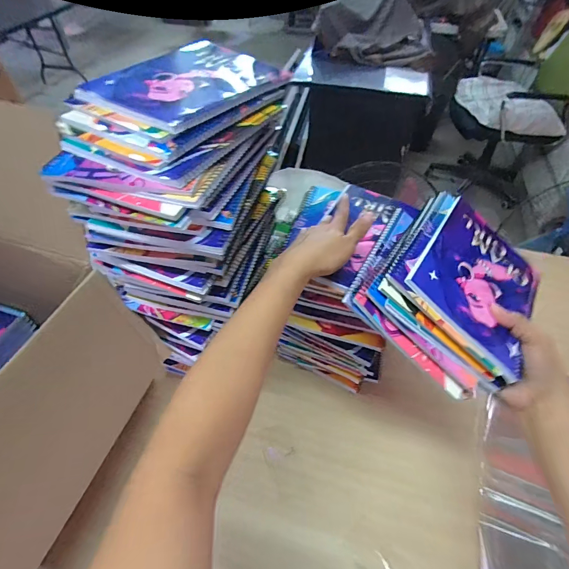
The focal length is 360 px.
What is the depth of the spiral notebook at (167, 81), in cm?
39.4
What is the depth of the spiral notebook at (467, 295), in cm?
41.1
